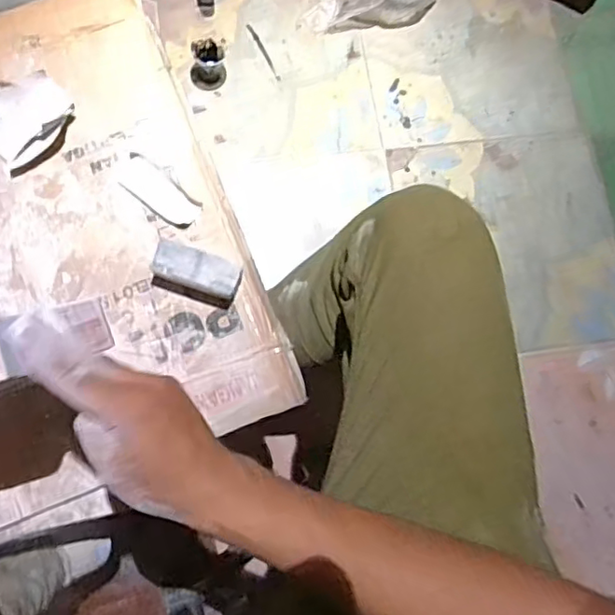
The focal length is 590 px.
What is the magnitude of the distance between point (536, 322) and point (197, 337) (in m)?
0.73

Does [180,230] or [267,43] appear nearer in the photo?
[180,230]

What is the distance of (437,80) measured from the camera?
1171 mm

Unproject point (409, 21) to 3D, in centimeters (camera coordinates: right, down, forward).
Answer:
(19.6, -56.3, 115.6)

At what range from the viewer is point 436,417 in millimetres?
510

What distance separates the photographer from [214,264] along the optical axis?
1.952 feet

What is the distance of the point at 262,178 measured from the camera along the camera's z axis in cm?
111.4

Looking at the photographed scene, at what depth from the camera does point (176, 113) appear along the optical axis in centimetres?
63.1

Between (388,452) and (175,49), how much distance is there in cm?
88.5

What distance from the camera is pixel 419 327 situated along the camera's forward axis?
515mm

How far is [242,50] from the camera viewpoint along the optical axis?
1111 millimetres

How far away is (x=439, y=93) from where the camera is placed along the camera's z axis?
116.8 cm

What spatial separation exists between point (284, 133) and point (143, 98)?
522mm

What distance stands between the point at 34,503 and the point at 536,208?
3.161 feet

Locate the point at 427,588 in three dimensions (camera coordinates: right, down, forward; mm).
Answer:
(66, 160, 383)

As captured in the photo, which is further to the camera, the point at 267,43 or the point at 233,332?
the point at 267,43

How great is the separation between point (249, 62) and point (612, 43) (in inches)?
33.32

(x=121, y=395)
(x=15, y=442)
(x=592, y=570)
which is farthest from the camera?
(x=592, y=570)

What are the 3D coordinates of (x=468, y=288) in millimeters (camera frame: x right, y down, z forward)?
(130, -19, 528)

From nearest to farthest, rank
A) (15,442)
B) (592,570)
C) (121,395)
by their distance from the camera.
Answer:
(121,395) < (15,442) < (592,570)

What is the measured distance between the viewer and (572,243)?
3.732 feet

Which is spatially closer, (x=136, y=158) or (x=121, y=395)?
(x=121, y=395)

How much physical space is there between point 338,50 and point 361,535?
987 millimetres
